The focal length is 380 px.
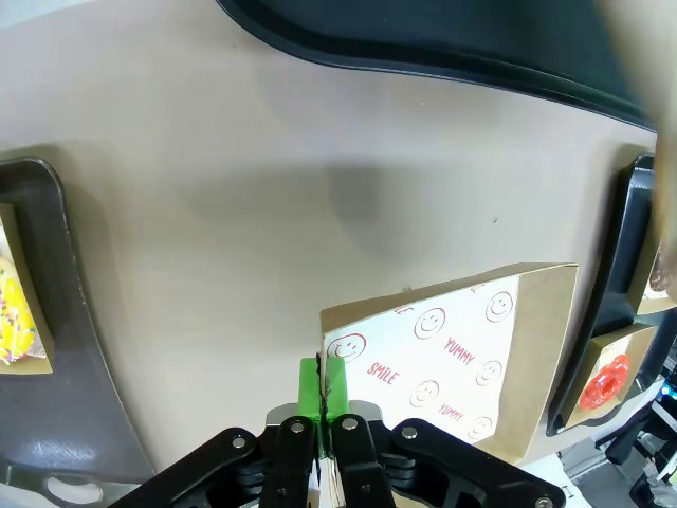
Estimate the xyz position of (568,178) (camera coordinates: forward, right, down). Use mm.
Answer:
(320, 232, -82)

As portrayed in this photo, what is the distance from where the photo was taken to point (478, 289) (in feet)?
0.56

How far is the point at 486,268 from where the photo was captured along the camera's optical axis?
1.103 feet

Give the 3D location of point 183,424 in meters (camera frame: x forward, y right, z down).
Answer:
(0.332, -0.144, 0.159)

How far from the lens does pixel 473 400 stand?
194mm

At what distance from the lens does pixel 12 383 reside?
0.884 ft

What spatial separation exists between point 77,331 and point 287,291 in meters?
0.18

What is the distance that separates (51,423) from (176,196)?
283mm

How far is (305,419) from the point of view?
101mm

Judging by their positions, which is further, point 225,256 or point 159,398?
point 159,398

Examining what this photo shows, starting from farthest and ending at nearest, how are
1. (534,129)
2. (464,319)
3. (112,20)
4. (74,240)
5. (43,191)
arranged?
1. (534,129)
2. (74,240)
3. (43,191)
4. (112,20)
5. (464,319)

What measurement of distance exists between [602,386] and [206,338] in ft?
1.60

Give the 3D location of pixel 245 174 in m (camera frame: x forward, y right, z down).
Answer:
(0.259, -0.060, -0.061)

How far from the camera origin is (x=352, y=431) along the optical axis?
0.09 metres

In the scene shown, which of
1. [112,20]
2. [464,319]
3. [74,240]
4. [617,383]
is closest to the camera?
[464,319]

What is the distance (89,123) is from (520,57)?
1.079 feet

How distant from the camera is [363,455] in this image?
3.29 inches

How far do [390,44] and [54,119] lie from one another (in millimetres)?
244

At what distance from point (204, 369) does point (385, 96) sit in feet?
0.87

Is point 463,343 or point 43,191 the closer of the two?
point 463,343

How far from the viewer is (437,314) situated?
16.5 cm

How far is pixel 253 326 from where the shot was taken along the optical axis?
0.31 m

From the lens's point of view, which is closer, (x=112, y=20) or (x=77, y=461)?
(x=112, y=20)
